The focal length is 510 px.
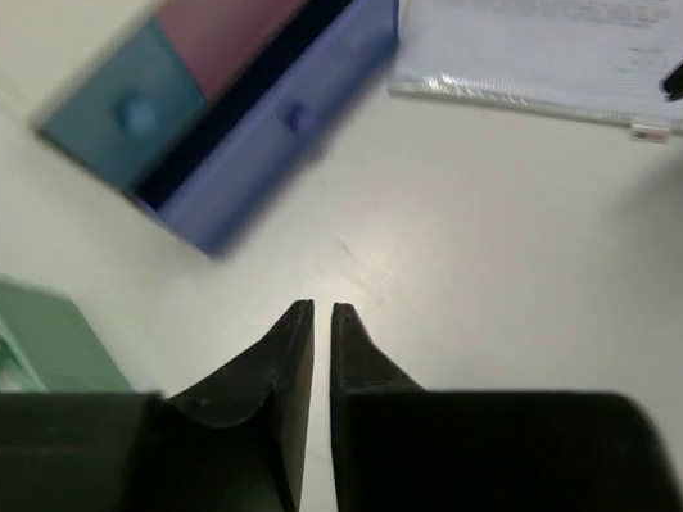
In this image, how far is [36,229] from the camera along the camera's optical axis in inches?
15.25

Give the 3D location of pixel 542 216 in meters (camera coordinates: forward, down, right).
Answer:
(0.347, -0.027, 0.138)

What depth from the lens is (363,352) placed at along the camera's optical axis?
0.102m

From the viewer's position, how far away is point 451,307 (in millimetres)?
337

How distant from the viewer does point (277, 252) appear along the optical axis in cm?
36.1

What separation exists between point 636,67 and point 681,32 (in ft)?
0.147

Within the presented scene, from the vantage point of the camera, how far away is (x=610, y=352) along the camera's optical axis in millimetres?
319

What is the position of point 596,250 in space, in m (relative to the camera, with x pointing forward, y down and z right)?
(0.337, -0.003, 0.171)

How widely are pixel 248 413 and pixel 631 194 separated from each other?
35.3 centimetres

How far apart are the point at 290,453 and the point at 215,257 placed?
0.274 metres

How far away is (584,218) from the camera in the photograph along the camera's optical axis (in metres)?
0.343

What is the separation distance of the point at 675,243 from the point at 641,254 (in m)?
0.024

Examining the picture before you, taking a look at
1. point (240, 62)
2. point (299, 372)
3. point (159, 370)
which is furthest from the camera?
point (159, 370)

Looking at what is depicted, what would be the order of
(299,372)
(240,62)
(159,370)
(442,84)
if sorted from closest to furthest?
(299,372)
(240,62)
(159,370)
(442,84)

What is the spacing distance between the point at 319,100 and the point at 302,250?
0.349 ft

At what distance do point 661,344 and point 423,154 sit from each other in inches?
7.90

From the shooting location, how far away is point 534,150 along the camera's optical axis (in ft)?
1.179

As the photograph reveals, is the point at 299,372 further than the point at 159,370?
No

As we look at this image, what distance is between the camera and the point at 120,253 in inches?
14.73

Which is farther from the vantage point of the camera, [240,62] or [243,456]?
[240,62]

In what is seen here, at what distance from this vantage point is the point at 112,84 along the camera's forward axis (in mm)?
245

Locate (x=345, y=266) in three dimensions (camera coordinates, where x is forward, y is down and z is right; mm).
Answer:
(353, 7, 3)

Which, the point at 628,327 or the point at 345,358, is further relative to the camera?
the point at 628,327
